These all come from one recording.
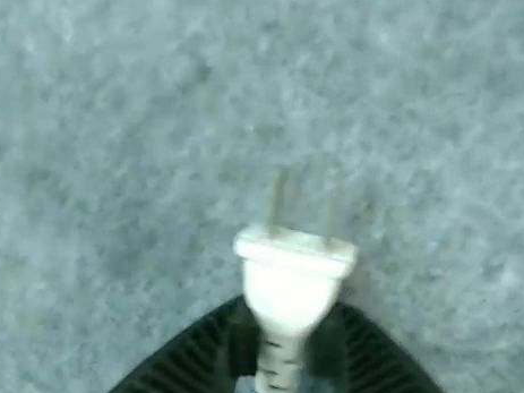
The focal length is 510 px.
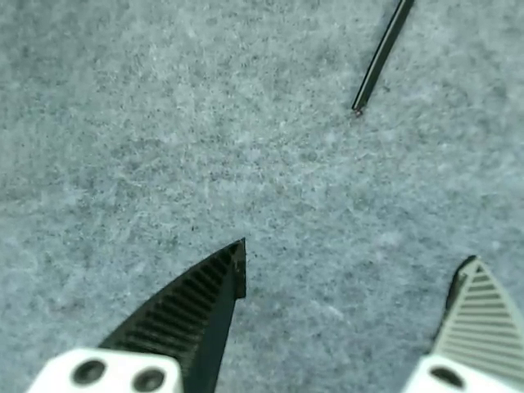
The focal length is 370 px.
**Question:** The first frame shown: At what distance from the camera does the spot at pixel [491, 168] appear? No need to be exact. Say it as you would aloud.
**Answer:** ninety-two millimetres

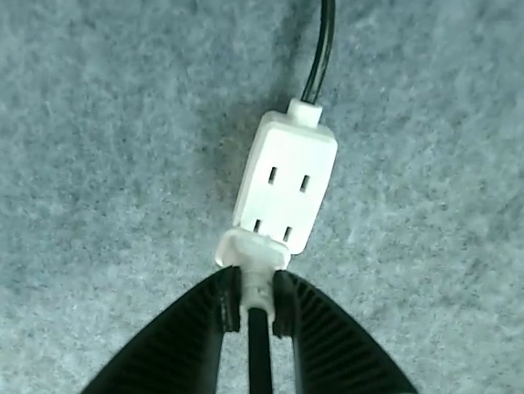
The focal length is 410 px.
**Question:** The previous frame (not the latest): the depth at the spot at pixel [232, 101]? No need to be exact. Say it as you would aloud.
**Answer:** one hundred thirty-two millimetres

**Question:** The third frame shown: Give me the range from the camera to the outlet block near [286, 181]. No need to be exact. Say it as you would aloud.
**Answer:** one hundred forty-two millimetres

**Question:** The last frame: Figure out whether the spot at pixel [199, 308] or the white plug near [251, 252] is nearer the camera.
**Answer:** the spot at pixel [199, 308]

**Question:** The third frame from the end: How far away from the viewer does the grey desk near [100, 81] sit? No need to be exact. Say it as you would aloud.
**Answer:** one hundred fifteen millimetres

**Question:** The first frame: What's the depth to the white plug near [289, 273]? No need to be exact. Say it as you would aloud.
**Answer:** one hundred two millimetres

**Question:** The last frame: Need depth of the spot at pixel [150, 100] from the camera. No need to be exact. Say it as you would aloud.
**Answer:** one hundred fifty-two millimetres

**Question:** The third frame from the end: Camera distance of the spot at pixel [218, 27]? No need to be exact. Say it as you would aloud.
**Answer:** one hundred three millimetres

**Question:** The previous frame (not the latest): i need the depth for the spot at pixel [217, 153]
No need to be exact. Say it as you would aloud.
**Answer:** one hundred thirty-three millimetres

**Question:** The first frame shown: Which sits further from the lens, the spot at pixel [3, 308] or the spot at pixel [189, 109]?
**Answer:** the spot at pixel [3, 308]

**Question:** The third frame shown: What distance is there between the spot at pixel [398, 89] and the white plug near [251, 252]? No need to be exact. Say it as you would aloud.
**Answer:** eighty-one millimetres

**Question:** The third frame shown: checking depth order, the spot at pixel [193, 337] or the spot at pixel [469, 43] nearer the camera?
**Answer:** the spot at pixel [193, 337]

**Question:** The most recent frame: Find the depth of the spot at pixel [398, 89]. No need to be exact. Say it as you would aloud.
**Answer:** one hundred fifty millimetres

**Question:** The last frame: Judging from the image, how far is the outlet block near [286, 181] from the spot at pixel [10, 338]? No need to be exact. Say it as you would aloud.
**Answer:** one hundred fifty-one millimetres

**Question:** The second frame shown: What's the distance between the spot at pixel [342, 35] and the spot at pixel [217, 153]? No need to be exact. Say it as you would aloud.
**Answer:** fifty-nine millimetres

